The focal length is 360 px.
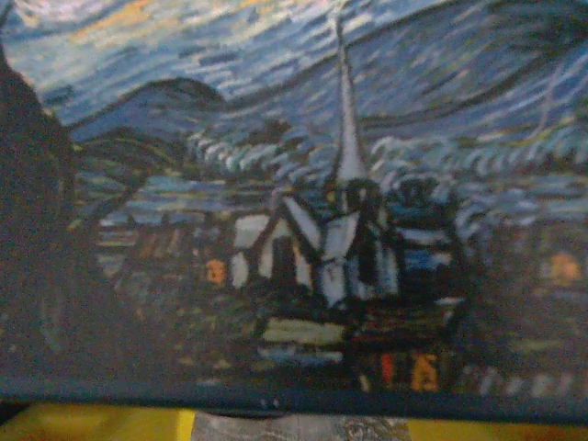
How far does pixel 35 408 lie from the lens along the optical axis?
62mm
